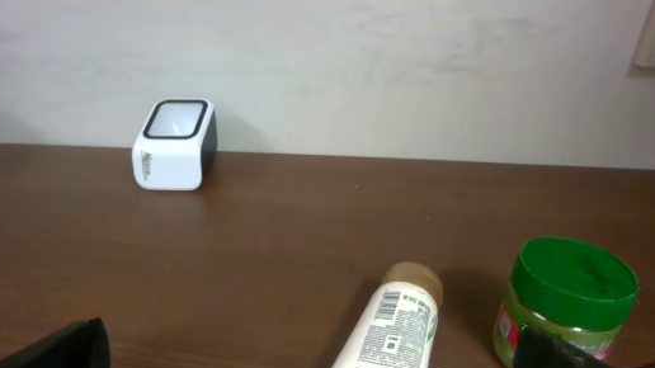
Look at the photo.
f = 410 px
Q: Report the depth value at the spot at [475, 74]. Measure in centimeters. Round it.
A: Somewhere near 57 centimeters.
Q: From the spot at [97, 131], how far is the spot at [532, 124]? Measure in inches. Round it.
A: Estimated: 26 inches.
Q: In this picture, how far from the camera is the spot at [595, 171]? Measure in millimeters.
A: 603 millimeters.
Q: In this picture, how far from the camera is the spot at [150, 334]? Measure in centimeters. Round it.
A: I'd say 31 centimeters.
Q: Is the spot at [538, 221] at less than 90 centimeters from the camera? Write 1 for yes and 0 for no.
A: 1
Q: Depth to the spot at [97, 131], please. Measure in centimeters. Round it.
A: 65 centimeters from the camera.
